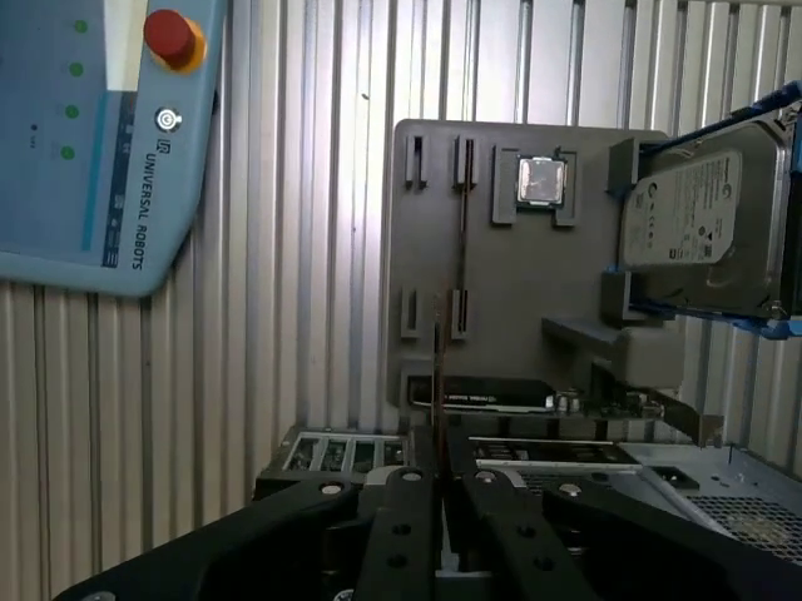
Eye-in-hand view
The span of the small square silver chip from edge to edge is 3.4 cm.
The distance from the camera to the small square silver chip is 35.4 cm.
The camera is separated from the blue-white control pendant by 33.2 cm.
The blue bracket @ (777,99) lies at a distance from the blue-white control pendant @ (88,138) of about 40.2 cm.
